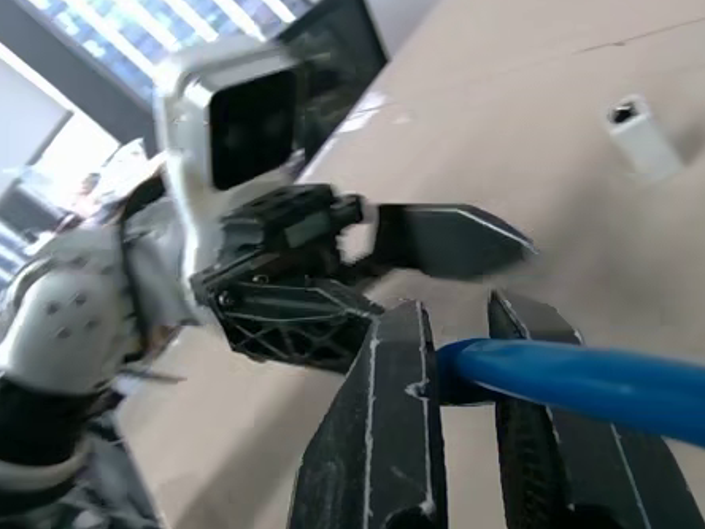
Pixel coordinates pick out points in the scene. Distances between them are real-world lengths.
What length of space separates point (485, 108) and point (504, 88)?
0.066 feet

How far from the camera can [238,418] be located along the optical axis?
1.317 ft

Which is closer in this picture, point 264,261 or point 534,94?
point 264,261

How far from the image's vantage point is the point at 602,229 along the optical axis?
0.855ft

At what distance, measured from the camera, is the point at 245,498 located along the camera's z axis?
1.110 feet

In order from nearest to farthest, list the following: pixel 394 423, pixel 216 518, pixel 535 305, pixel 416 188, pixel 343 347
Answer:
pixel 394 423
pixel 535 305
pixel 343 347
pixel 216 518
pixel 416 188

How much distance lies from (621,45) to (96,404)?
0.34 m

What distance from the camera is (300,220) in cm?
22.9

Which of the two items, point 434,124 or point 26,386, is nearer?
point 26,386

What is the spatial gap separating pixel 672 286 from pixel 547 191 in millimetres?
104

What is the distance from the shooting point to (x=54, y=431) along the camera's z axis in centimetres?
29.6

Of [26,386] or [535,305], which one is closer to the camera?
[535,305]

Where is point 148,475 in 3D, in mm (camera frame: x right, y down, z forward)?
(-141, 147, 448)

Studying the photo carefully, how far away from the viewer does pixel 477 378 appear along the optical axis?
7.4 centimetres

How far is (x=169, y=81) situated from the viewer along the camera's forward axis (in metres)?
0.21

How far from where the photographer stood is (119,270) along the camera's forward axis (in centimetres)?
28.5

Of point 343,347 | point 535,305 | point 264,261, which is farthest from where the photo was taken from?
point 264,261

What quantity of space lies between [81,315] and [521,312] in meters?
0.24

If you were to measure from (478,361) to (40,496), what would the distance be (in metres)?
0.29

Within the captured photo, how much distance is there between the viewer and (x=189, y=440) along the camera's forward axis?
17.12 inches

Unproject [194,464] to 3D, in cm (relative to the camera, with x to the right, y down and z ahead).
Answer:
(-10.0, 12.7, 40.7)

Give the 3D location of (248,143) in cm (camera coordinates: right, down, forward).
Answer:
(-3.7, -4.3, 22.5)

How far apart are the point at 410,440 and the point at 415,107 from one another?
20.25 inches
